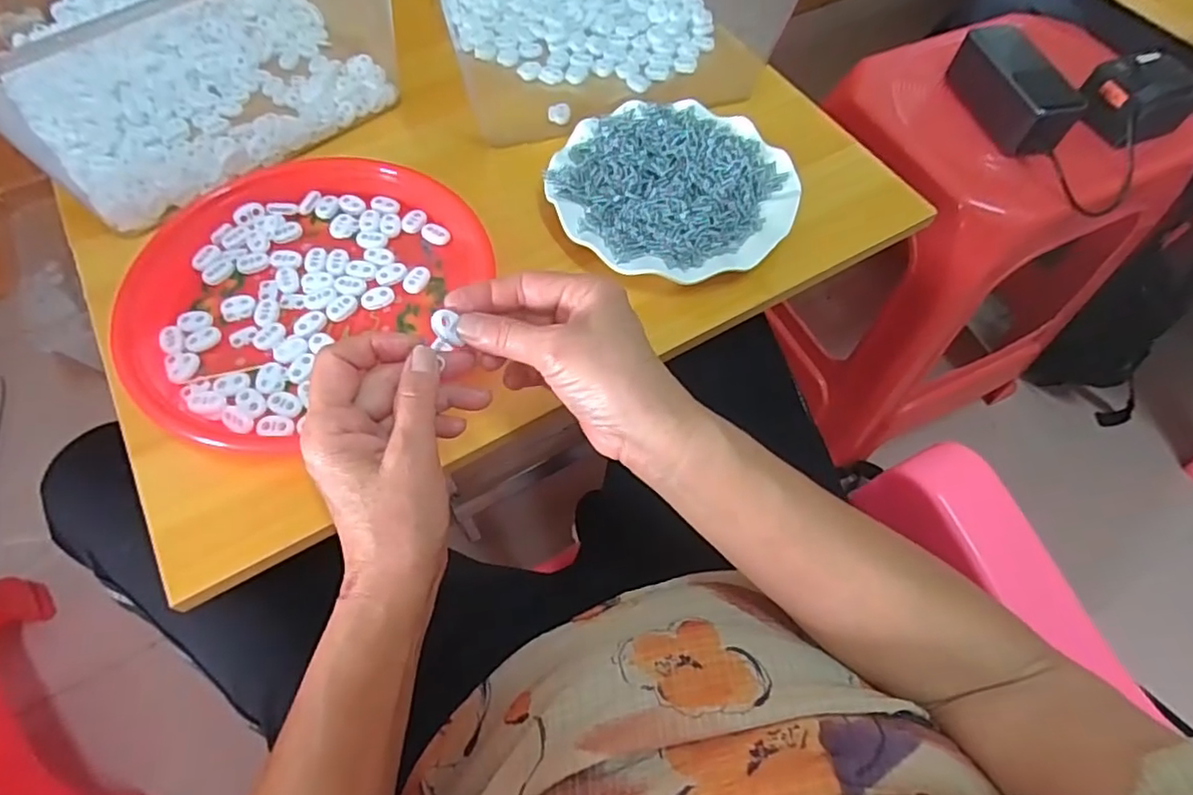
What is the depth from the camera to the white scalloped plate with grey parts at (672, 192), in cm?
47.9
